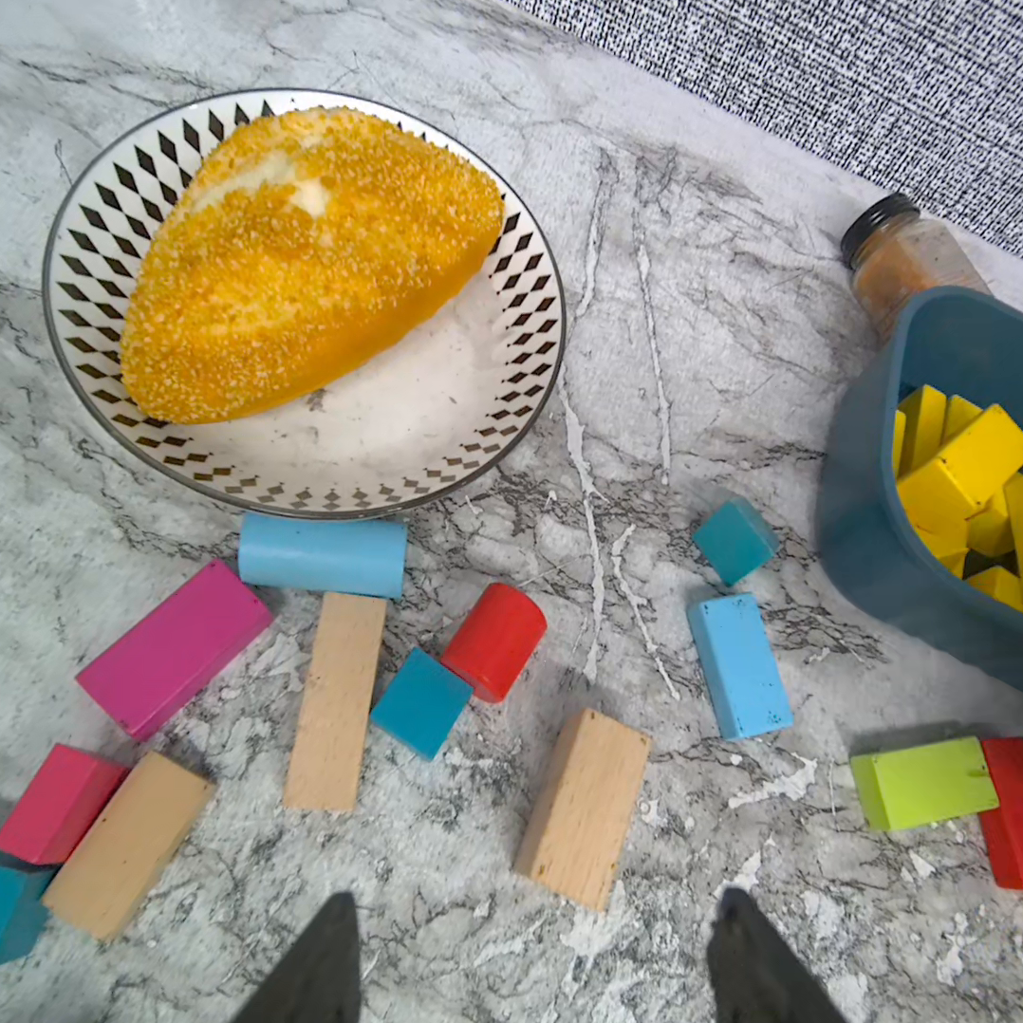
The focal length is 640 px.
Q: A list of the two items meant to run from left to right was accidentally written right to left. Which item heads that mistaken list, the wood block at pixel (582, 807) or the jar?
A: the jar
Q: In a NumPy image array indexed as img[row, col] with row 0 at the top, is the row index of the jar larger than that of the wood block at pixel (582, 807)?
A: no
